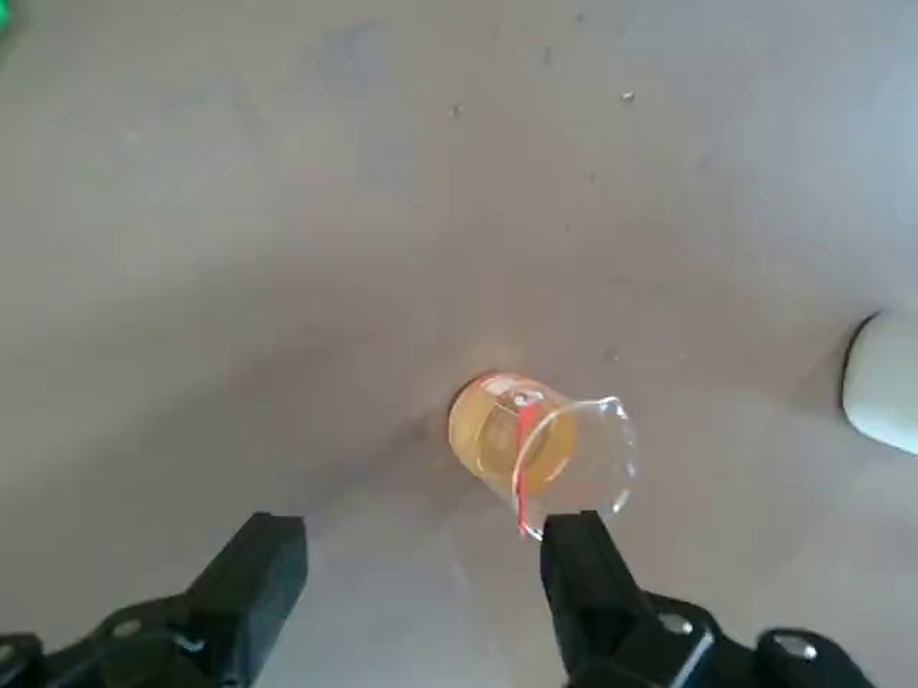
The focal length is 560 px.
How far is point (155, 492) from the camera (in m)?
0.30
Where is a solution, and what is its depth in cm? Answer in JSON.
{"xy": [495, 435], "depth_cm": 30.4}
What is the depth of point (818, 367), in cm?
49.5
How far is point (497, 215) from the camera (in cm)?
34.5
